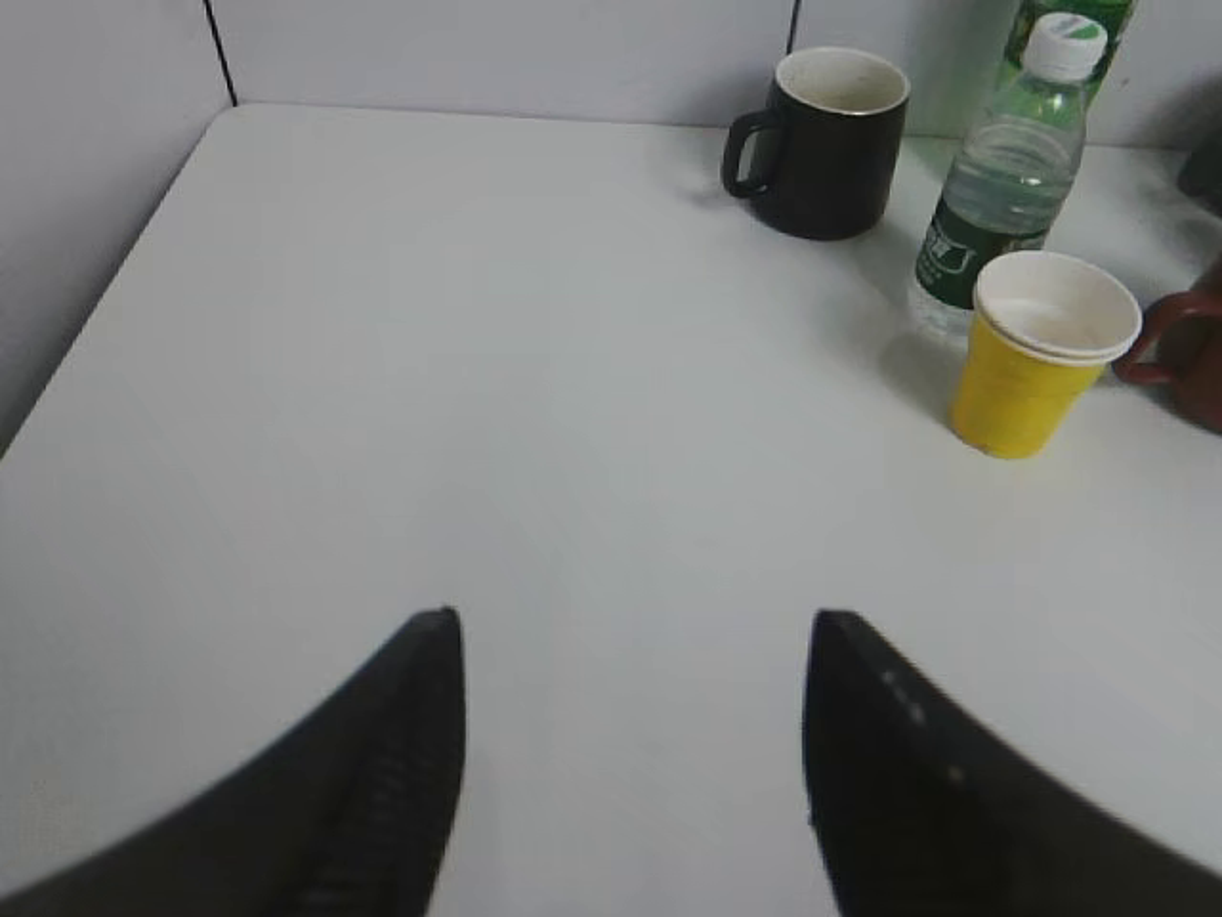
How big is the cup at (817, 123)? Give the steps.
Physical span: about 12.2 cm
Edges: (792, 234), (835, 48)
Span in pixels = sqrt((835 - 792)^2 + (234 - 48)^2) = 191 px
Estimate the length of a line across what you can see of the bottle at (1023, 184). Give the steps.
Physical span: about 5.7 cm
Edges: (959, 152), (1063, 204)
Span in pixels = sqrt((1063 - 959)^2 + (204 - 152)^2) = 116 px
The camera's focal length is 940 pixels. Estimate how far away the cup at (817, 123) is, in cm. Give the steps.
Depth = focal length * physical span / span in pixels = 940 * 12.2 / 191 = 60.0 cm
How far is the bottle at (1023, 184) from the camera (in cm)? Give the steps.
Depth = focal length * physical span / span in pixels = 940 * 5.7 / 116 = 46.2 cm
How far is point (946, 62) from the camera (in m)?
0.652
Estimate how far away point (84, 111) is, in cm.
54.0
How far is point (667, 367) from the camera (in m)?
0.505
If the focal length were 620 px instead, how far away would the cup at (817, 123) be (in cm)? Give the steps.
Depth = focal length * physical span / span in pixels = 620 * 12.2 / 191 = 39.6 cm
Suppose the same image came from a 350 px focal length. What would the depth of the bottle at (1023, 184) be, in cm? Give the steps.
Depth = focal length * physical span / span in pixels = 350 * 5.7 / 116 = 17.2 cm
